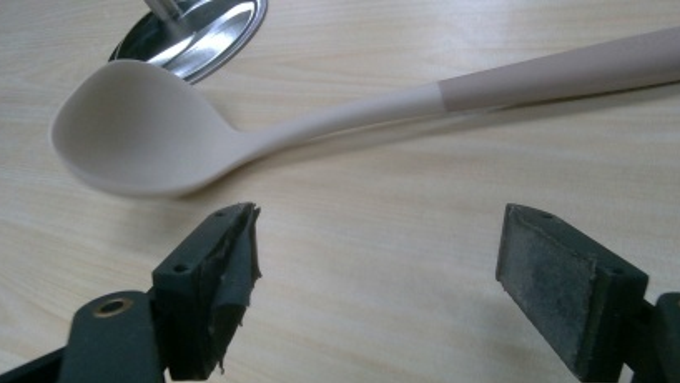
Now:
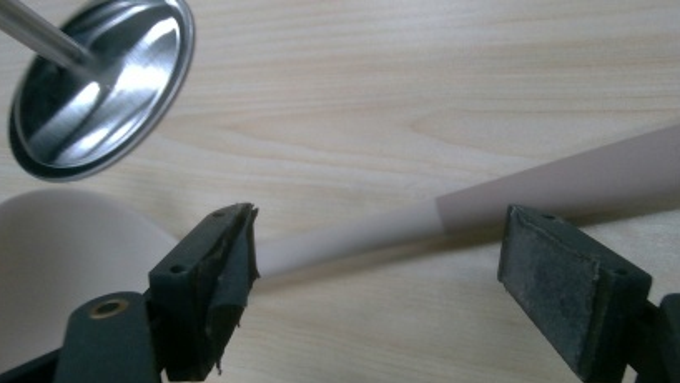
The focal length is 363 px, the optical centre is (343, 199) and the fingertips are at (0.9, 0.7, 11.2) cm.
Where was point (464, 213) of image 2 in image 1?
[462, 91]
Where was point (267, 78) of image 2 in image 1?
[319, 34]
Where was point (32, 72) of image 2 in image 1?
[138, 24]
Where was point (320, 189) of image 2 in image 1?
[347, 100]
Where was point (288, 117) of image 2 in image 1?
[331, 56]
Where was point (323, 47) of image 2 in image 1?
[366, 14]
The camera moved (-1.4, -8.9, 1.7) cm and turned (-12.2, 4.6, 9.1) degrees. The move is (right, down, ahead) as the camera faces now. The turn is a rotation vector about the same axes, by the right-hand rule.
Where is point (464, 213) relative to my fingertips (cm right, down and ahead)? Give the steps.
Same point in image 1: (462, 91)
Lens distortion: small
With the camera's turn undone = (462, 91) rotated by (12.2, -4.6, -9.1) degrees = (414, -14)
Shift in y = -14 - 213 = -227 px
Pixels from centre = -14 - 199 = -213 px
Depth = (focal length * move down - pixels from centre * move ahead) / shift = (363 * (-8.9) - (-213) * 1.7) / (-227) = (-3230.7 - (-362.1)) / (-227) = -2868.6 / (-227) = 12.6 cm
Right of the camera = (x - centre x) * depth / focal length = (464 - 343) * 12.6 / 363 = 4.2 cm
Down from the camera = (y - centre y) * depth / focal length = (213 - 199) * 12.6 / 363 = 0.5 cm
Offset = (right, down, depth) - fingertips = (4.2, 0.5, 12.6) - (0.9, 0.7, 11.2) = (3.3, -0.2, 1.4) cm
Is that point where the fingertips would close? maybe
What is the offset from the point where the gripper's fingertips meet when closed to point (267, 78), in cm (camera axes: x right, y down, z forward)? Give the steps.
Same point in image 1: (319, 34)
Lens distortion: small
With the camera's turn undone = (319, 34) rotated by (12.2, -4.6, -9.1) degrees = (248, -64)
Shift in y = -64 - 78 = -142 px
Pixels from centre = -64 - 199 = -263 px
Depth = (focal length * move down - pixels from centre * move ahead) / shift = (363 * (-8.9) - (-263) * 1.7) / (-142) = (-3230.7 - (-447.1)) / (-142) = -2783.6 / (-142) = 19.6 cm
Right of the camera = (x - centre x) * depth / focal length = (267 - 343) * 19.6 / 363 = -4.1 cm
Down from the camera = (y - centre y) * depth / focal length = (78 - 199) * 19.6 / 363 = -6.5 cm
Offset = (right, down, depth) - fingertips = (-4.1, -6.5, 19.6) - (0.9, 0.7, 11.2) = (-5.0, -7.2, 8.4) cm
Is that point where the fingertips would close? no
